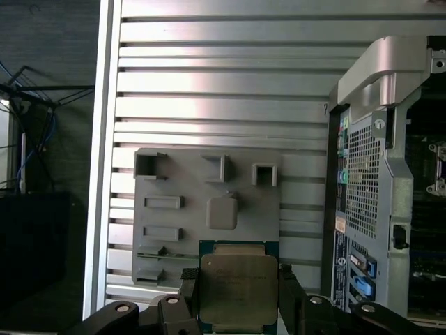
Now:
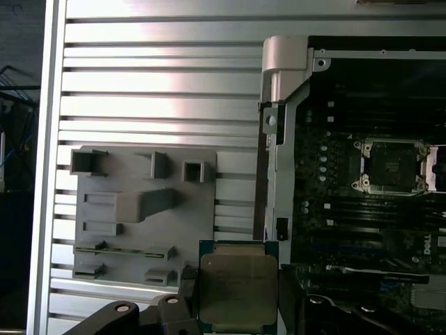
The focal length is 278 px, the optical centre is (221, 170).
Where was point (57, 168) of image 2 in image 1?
[112, 171]
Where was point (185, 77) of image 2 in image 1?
[245, 78]
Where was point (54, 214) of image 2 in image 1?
[110, 218]
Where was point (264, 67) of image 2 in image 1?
[373, 68]
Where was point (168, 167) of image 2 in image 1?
[231, 170]
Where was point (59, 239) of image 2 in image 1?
[114, 244]
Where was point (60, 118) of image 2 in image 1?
[116, 119]
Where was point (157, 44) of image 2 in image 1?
[218, 43]
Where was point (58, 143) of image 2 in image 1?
[114, 145]
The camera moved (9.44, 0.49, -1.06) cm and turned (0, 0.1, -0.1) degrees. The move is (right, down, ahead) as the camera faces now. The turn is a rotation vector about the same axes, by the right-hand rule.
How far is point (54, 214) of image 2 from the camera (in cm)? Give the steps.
Match in image 1: (110, 218)
Lens distortion: small
Without the rotation = (110, 218) rotated by (0, -0.1, 0.1) degrees = (109, 218)
Disparity in x = 109 - 54 = 55 px
Pixels from centre = 109 - 221 = -112 px
Depth = (focal length · move right - pixels from centre · move ahead) / disparity = (278 · 9.44 - (-112) · (-1.06)) / 55 = (2624.32 - 118.72) / 55 = 2505.6 / 55 = 45.6 cm
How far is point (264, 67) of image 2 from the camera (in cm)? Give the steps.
Match in image 1: (373, 68)
Lens distortion: small
Without the rotation = (373, 68) rotated by (0, -0.1, 0.1) degrees = (373, 68)
Disparity in x = 373 - 264 = 109 px
Pixels from centre = 373 - 221 = 152 px
Depth = (focal length · move right - pixels from centre · move ahead) / disparity = (278 · 9.44 - 152 · (-1.06)) / 109 = (2624.32 - (-161.12)) / 109 = 2785.44 / 109 = 25.6 cm
